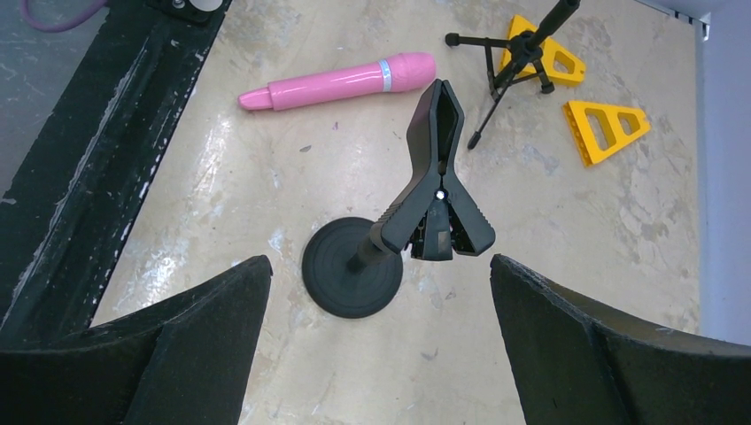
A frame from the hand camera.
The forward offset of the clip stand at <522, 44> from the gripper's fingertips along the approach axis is 35.8 cm.
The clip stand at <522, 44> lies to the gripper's right.
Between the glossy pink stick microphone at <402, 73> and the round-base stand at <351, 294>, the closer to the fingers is the round-base stand.
